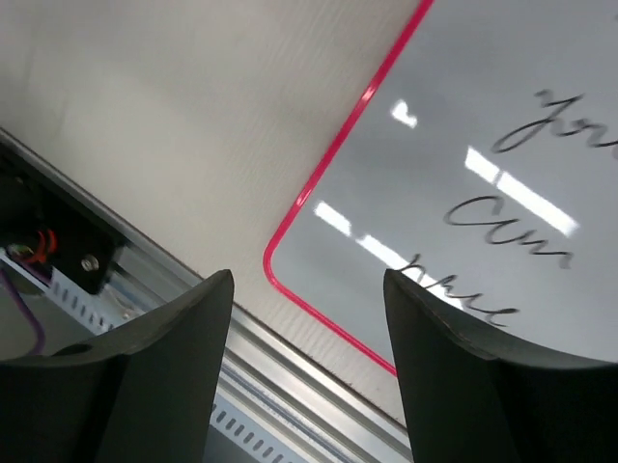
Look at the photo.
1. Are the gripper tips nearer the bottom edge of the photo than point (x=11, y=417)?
no
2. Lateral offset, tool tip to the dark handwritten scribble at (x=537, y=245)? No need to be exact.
right: 14 cm
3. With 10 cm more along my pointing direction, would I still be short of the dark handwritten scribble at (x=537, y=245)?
no
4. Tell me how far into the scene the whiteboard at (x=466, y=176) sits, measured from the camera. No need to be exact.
about 23 cm
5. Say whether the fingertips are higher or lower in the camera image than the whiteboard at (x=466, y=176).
lower
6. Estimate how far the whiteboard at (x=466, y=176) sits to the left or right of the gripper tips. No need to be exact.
right: 10 cm
